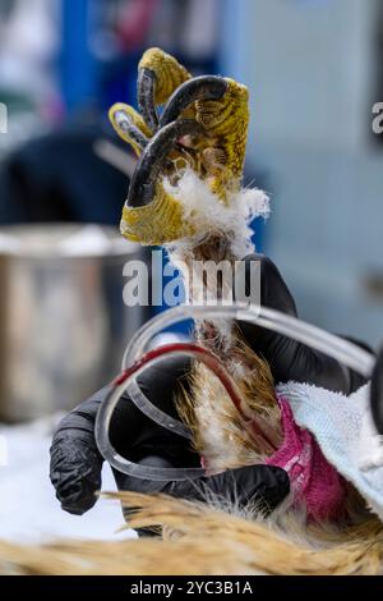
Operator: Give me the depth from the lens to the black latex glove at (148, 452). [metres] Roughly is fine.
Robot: About 0.60 m
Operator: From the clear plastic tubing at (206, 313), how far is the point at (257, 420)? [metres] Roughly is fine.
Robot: About 0.06 m
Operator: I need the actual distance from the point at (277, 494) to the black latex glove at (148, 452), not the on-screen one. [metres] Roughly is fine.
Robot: About 0.06 m
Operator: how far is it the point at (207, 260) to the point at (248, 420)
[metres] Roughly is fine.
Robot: About 0.08 m
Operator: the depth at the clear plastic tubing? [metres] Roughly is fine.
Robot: About 0.58 m
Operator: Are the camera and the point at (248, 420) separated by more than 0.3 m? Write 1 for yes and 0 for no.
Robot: 1
